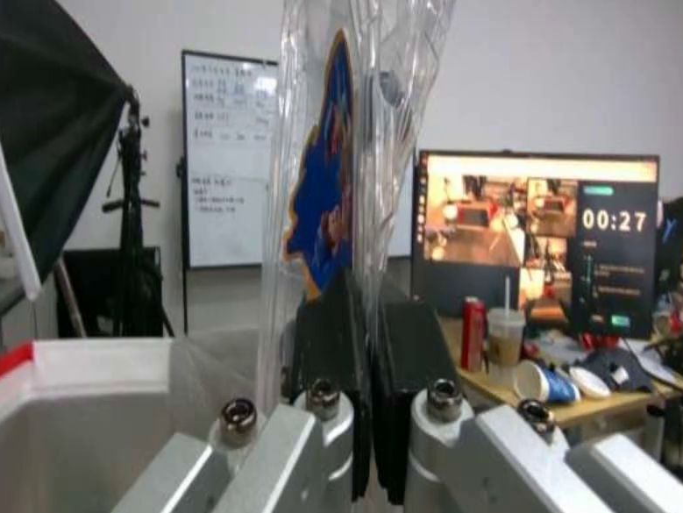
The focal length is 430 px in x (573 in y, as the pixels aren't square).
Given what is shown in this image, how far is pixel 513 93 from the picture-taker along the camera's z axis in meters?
2.964

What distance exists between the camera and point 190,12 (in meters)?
2.312

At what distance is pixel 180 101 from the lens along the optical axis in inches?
91.09

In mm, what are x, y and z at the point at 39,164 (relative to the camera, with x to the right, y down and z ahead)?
(-725, -166, 991)

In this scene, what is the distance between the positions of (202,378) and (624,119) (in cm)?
387.6

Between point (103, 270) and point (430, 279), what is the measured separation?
1.848 meters

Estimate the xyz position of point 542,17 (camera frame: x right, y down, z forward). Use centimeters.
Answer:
(136.7, -121.9, 300.4)

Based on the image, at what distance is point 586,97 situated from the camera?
319.9 centimetres

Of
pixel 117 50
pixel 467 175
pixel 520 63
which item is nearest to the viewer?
pixel 467 175

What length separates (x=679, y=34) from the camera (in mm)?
3478

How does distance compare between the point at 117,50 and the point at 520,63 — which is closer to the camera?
the point at 117,50

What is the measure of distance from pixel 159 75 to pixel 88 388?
7.496 feet

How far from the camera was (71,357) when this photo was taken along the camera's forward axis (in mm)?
288

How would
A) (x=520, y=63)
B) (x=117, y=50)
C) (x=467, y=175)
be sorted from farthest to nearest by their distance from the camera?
(x=520, y=63) → (x=117, y=50) → (x=467, y=175)

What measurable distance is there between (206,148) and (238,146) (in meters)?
0.170

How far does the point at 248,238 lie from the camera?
2392mm

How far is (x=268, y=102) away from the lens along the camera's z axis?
2.390m

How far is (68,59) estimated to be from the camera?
104.9cm

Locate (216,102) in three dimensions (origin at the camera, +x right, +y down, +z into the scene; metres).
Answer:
(-0.671, -0.613, 2.262)

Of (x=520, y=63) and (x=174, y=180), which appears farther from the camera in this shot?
(x=520, y=63)

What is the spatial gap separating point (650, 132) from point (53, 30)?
3.968 m

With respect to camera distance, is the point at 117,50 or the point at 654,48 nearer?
the point at 117,50

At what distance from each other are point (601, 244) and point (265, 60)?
179.7 centimetres
